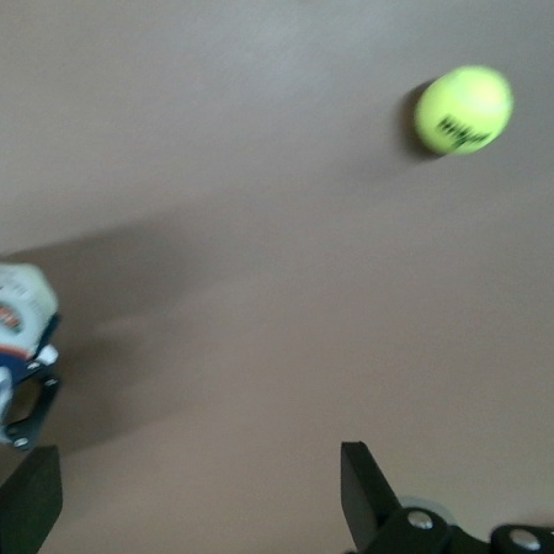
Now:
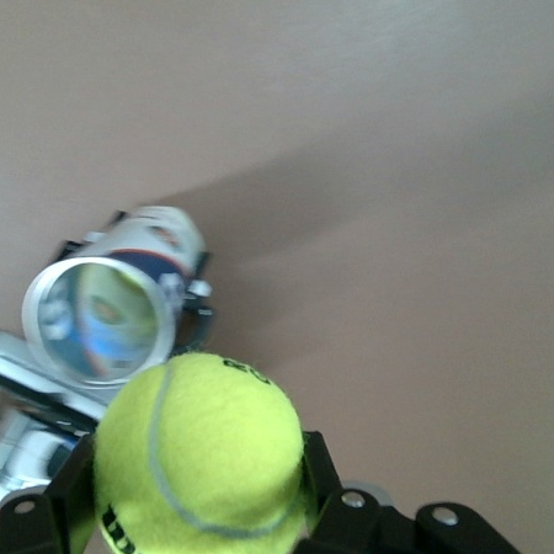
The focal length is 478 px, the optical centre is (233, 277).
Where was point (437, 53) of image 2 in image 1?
[302, 137]
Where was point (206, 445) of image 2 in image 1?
out of view
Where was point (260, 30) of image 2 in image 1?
[129, 92]
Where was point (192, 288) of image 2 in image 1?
[36, 363]
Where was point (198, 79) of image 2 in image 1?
[61, 133]
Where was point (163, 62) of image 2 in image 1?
[22, 111]
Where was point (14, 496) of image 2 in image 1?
on the gripper
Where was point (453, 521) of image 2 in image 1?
on the gripper
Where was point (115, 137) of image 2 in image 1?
out of view
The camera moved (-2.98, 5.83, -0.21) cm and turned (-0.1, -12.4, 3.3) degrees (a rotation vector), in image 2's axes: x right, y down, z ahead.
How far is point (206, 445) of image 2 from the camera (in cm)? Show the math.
Match in image 1: out of view, so can't triangulate
Depth by eye ≈ 11.9 cm
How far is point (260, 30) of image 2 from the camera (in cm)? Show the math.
Match in image 1: (129, 92)
Lens distortion: small
Corrected for the turn = (129, 92) rotated by (0.1, 12.4, -3.3) degrees = (224, 99)
Parallax in y = 99 − 30 = 69 px
Pixels from centre = 99 − 277 = -178 px
Depth = (focal length × move down − pixels from centre × move ahead) / parallax = (478 × 5.83 − (-178) × (-0.21)) / 69 = (2786.74 − 37.38) / 69 = 2749.36 / 69 = 39.8 cm
